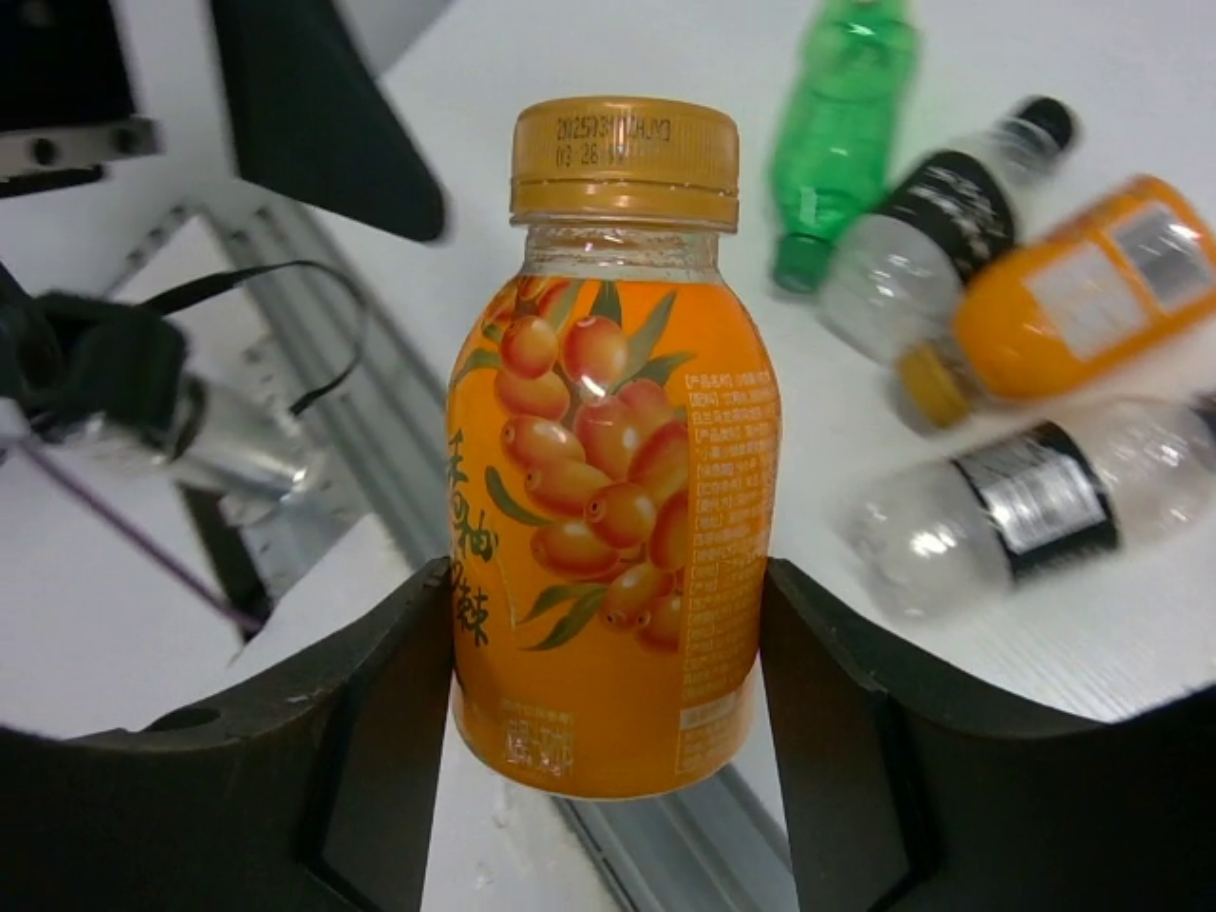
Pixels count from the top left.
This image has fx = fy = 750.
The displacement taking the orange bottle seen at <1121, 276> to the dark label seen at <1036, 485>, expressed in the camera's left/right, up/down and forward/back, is 3.4 cm left, 7.7 cm down and 0.3 cm back.
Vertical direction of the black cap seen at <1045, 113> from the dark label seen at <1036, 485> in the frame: up
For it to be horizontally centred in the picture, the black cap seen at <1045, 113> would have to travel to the left.
